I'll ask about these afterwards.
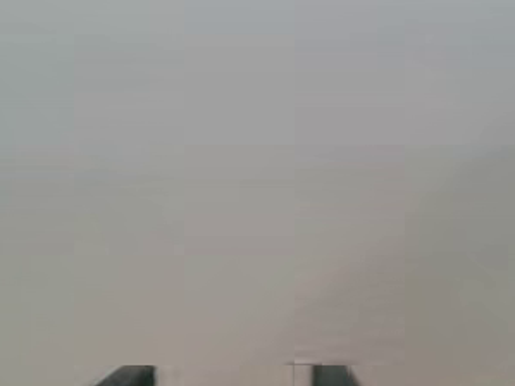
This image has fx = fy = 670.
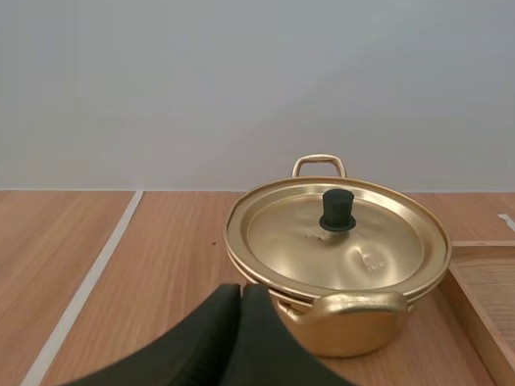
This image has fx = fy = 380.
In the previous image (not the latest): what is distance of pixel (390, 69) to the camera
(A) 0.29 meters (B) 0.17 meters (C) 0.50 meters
C
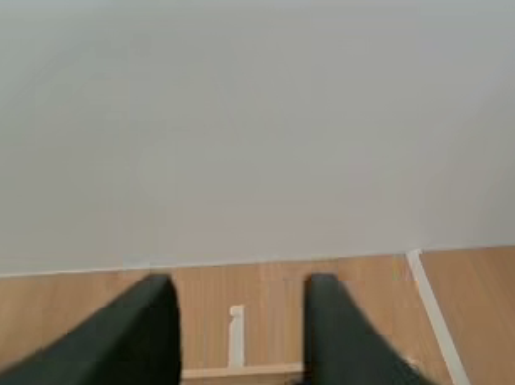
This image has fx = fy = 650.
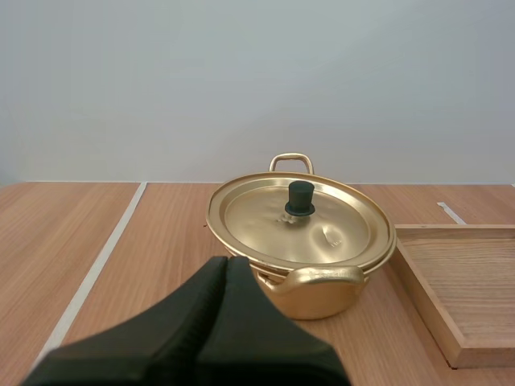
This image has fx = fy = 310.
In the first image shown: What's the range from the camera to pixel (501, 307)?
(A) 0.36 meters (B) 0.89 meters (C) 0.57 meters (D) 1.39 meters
C
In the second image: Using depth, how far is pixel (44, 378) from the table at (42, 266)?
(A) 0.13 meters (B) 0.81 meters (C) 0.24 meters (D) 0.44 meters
A
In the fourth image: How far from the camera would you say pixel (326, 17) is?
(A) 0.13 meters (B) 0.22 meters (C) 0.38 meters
C
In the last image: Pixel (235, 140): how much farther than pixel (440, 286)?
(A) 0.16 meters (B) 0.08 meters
A
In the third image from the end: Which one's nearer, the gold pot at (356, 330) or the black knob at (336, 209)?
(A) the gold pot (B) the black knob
A
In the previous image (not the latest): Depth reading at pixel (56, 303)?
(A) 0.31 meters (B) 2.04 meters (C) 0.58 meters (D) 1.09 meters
C
